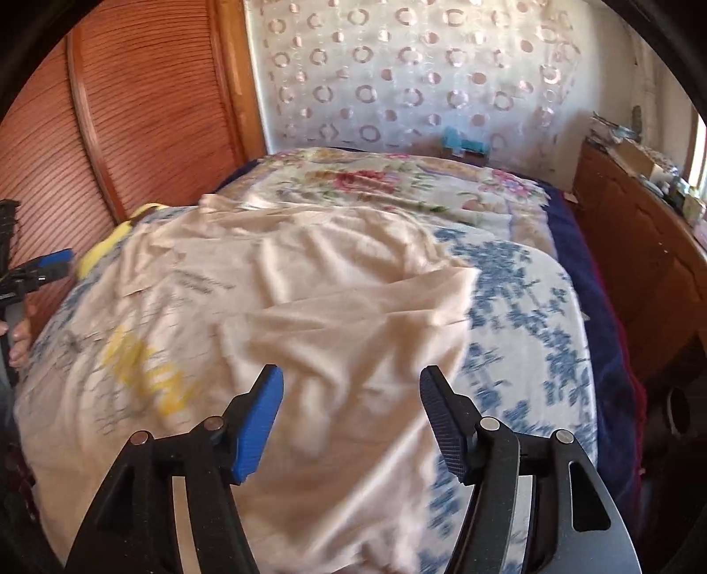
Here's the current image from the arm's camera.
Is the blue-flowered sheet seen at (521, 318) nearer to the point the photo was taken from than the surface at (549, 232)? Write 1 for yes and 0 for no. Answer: 1
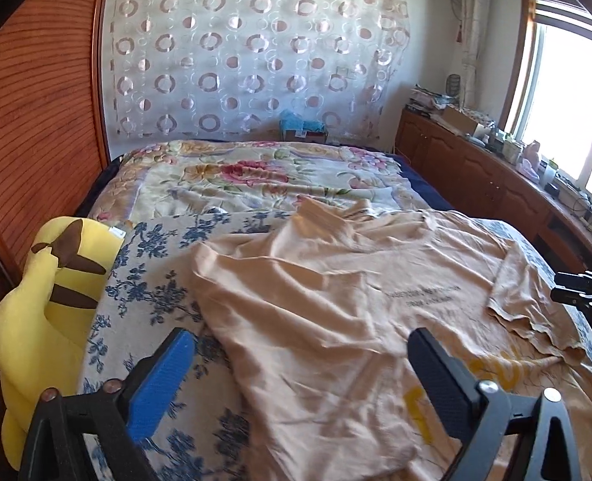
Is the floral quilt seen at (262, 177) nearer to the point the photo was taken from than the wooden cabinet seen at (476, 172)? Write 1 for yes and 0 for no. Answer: 1
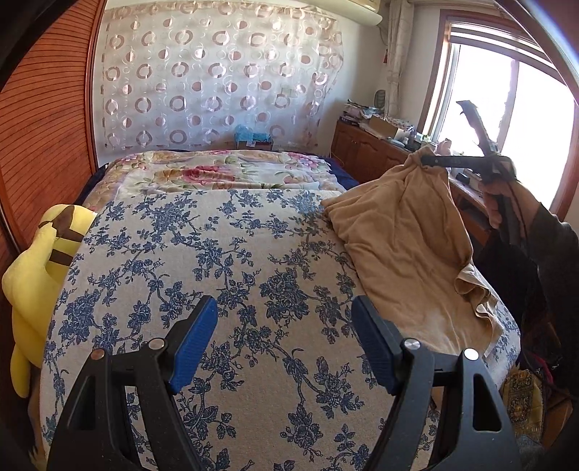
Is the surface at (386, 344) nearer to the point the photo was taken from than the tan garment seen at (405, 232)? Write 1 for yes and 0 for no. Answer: 1
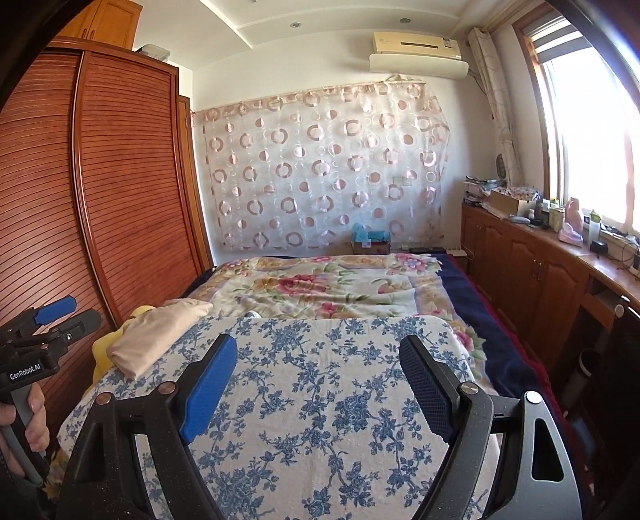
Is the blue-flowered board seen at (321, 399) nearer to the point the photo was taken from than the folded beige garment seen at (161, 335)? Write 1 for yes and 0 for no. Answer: 1
